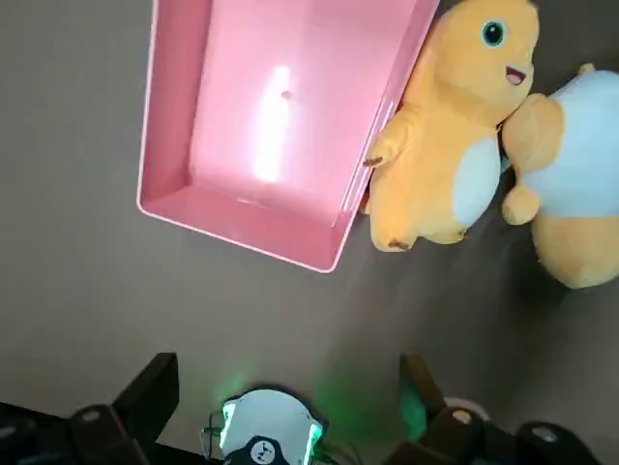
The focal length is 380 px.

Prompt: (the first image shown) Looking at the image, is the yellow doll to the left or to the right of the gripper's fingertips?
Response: right

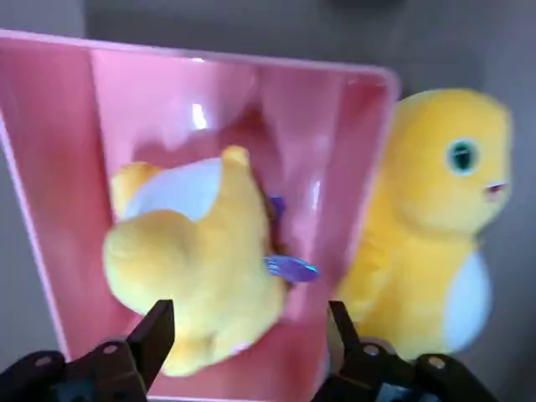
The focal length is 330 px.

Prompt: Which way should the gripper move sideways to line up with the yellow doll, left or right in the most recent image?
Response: left

